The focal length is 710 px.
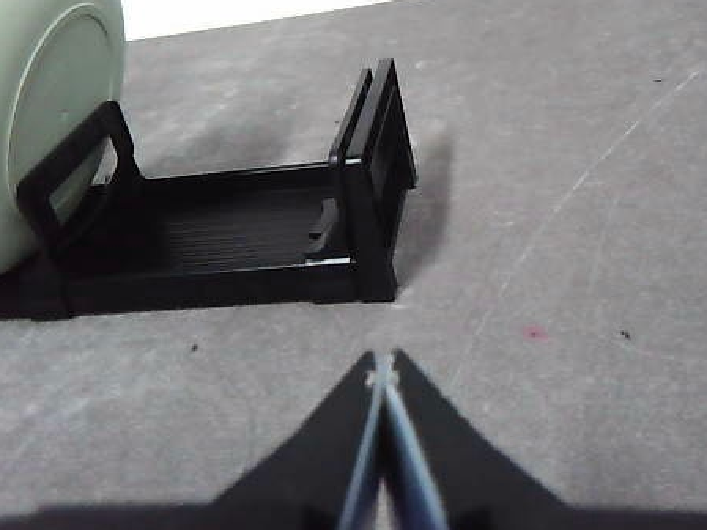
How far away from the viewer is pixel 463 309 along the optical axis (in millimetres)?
328

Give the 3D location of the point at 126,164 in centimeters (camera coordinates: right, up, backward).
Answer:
(-14.2, 6.4, -45.2)

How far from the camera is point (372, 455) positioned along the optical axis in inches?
4.16

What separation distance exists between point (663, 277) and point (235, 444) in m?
0.20

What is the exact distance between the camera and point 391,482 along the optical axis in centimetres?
11.3

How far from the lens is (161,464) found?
293 millimetres

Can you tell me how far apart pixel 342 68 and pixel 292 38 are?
123mm

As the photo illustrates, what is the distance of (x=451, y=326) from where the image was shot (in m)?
0.32

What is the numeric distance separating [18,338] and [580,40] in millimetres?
452

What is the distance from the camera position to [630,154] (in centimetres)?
40.3

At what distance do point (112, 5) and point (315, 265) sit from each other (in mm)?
187

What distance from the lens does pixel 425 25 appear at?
66.1 centimetres

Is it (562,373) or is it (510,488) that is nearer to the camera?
(510,488)

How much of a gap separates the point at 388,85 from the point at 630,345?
0.18 m

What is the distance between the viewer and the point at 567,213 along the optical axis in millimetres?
370

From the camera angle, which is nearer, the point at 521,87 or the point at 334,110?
the point at 521,87

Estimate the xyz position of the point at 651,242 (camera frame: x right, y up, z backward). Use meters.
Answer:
(0.143, 0.011, -0.336)

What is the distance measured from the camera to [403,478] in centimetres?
10.0

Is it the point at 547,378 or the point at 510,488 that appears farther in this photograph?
the point at 547,378

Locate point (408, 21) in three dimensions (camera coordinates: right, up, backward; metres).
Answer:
(0.054, 0.240, -0.685)

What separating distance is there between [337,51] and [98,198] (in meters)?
0.30

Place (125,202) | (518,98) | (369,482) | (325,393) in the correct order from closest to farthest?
(369,482)
(325,393)
(125,202)
(518,98)

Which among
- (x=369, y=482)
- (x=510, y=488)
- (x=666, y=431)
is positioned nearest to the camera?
(x=510, y=488)
